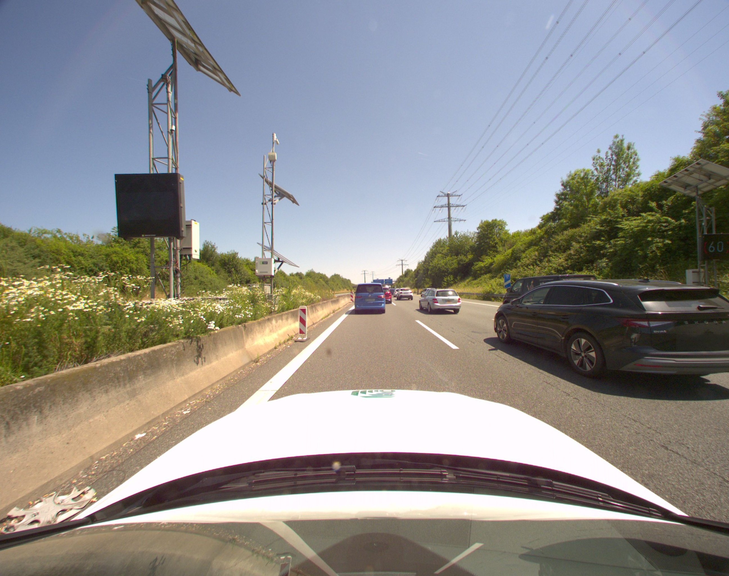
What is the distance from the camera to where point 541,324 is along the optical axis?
5.55 metres

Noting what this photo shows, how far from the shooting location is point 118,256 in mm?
28937

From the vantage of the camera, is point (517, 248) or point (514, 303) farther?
point (517, 248)

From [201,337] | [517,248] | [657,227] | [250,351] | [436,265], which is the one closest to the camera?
[201,337]

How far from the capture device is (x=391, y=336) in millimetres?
8559

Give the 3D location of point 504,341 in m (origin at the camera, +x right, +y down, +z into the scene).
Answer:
(3.56, 1.44, 7.18)

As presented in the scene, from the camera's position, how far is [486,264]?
44.9 m

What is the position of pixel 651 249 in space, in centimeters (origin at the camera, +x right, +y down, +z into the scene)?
(1732, -223, 1676)

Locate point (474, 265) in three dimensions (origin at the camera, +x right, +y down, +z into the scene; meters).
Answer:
(18.08, -3.54, 46.80)

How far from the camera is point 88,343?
10.6 ft

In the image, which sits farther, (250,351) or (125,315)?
(250,351)

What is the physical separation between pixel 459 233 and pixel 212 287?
178ft

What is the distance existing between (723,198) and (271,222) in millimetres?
22572

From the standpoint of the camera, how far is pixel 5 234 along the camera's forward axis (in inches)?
863

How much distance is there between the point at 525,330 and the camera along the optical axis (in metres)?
6.21

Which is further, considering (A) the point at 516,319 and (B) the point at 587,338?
(A) the point at 516,319

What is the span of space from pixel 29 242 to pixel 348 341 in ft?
108

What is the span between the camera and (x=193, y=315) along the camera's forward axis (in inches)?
182

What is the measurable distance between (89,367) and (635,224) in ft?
84.4

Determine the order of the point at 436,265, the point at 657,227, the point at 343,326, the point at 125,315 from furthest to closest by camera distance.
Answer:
1. the point at 436,265
2. the point at 657,227
3. the point at 343,326
4. the point at 125,315

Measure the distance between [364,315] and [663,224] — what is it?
1937 cm

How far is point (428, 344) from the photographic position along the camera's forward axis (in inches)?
289

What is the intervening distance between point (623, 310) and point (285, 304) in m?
8.01
